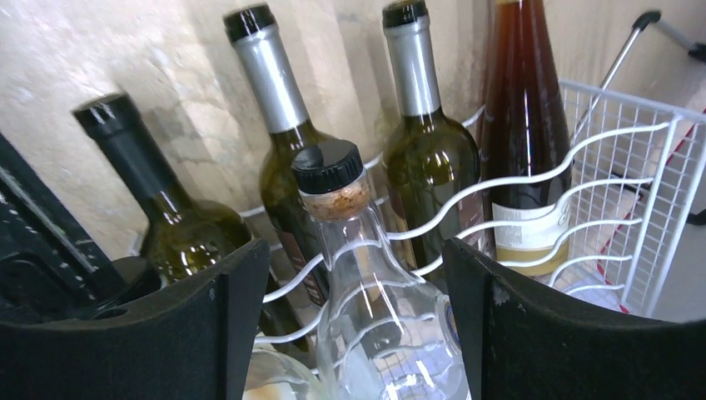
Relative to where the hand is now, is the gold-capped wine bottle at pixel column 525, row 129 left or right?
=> Horizontally, the gold-capped wine bottle at pixel column 525, row 129 is offset from the gripper to the right.
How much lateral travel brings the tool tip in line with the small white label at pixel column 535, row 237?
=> Measured sideways from the fingers, the position of the small white label at pixel column 535, row 237 is 16 centimeters to the right.
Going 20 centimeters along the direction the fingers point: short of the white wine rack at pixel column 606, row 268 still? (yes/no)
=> No.
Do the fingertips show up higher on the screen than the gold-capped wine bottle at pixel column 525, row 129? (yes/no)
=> No.
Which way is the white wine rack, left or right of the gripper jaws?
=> The white wine rack lies to the gripper's right.
